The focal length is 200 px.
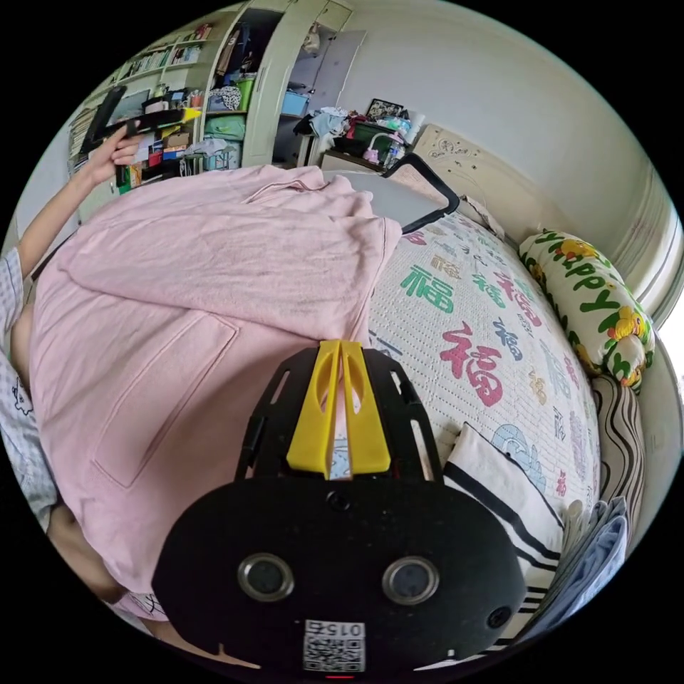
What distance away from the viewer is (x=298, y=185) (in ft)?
1.19

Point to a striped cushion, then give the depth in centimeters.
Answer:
(499, 477), 12.7 centimeters

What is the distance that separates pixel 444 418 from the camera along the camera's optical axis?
178mm

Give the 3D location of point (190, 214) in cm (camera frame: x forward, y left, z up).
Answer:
(20.5, 22.4, 19.0)

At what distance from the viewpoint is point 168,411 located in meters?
0.10

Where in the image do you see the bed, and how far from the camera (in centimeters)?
[484, 342], 26.6 centimeters

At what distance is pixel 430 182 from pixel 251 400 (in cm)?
153.8

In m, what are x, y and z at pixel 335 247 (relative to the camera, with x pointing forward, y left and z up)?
(0.257, 0.011, 0.133)

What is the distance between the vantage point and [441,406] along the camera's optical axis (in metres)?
0.18

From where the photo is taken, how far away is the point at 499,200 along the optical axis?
111.3 centimetres

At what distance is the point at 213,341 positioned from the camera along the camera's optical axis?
0.460ft

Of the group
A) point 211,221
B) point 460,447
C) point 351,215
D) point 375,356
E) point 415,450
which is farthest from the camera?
point 351,215

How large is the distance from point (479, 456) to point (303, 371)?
0.575 ft

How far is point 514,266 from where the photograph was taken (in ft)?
2.42

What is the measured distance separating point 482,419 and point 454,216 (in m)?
1.20

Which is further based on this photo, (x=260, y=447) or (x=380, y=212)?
(x=380, y=212)

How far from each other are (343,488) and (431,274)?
0.37 metres

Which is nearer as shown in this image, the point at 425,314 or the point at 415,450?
the point at 415,450

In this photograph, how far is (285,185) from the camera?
33.6 centimetres
